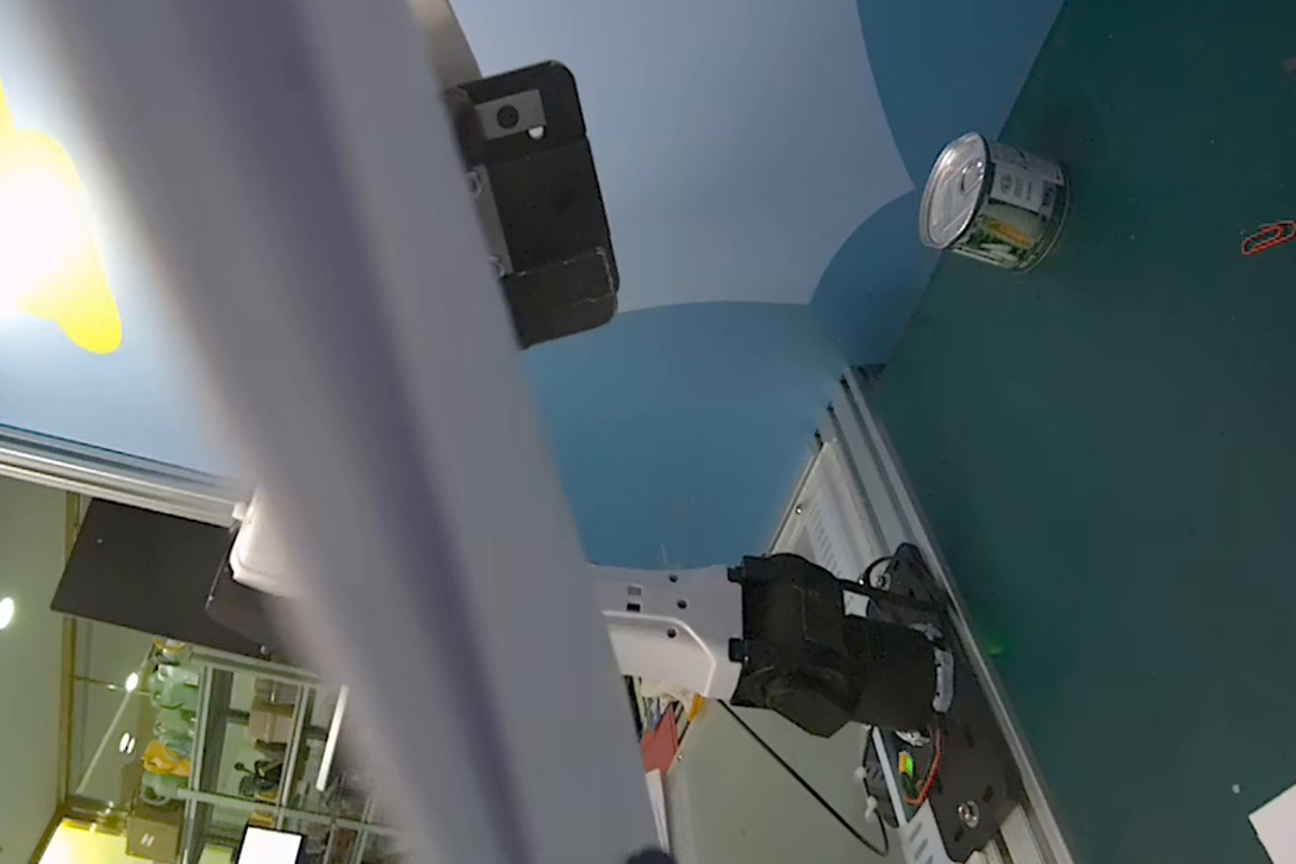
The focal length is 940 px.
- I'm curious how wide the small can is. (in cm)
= 9
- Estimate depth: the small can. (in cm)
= 60
